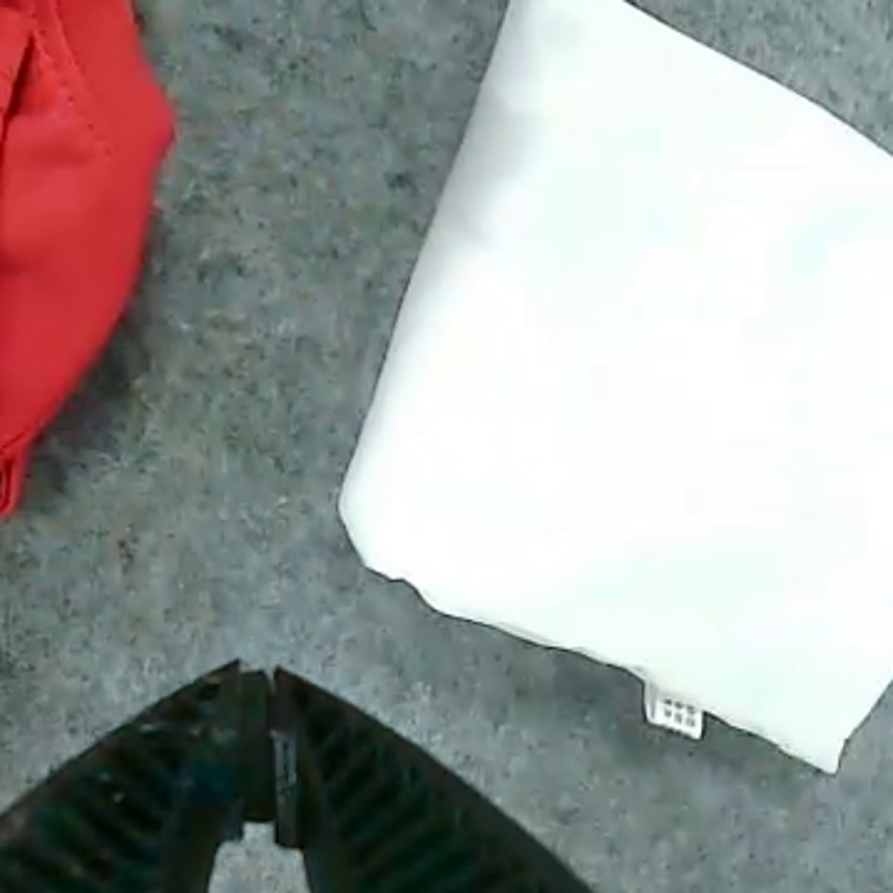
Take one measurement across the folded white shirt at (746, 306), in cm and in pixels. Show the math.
Physical size ≈ 13.7 cm
Endpoints: (599, 661), (827, 112)
Size in the image = √((827 − 599)² + (661 − 112)²) = 594 px
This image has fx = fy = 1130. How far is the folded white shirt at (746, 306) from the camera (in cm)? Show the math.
Distance = focal length × physical size ÷ size in the image = 1130 × 13.7 ÷ 594 = 26.1 cm
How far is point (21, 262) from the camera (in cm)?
20.9
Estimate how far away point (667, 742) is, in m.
0.291
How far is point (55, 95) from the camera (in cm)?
20.3
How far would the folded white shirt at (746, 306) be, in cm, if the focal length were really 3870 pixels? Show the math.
Distance = focal length × physical size ÷ size in the image = 3870 × 13.7 ÷ 594 = 89.3 cm
